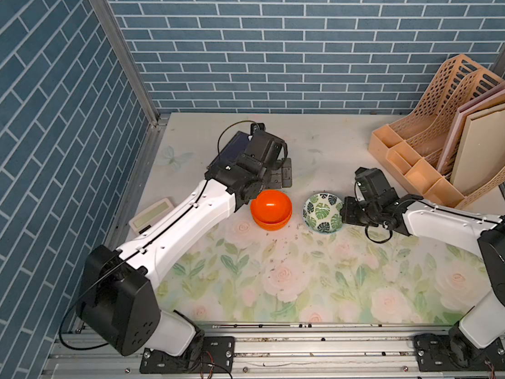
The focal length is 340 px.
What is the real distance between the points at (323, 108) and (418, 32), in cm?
41.1
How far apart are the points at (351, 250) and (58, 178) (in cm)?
74.0
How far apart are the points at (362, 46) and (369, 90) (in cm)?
18.9
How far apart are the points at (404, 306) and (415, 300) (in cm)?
3.5
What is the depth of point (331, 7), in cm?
95.5
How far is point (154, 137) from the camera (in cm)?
120.1
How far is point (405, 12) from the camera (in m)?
0.962
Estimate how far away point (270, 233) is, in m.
0.940
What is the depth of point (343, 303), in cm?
82.8
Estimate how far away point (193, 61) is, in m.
1.090
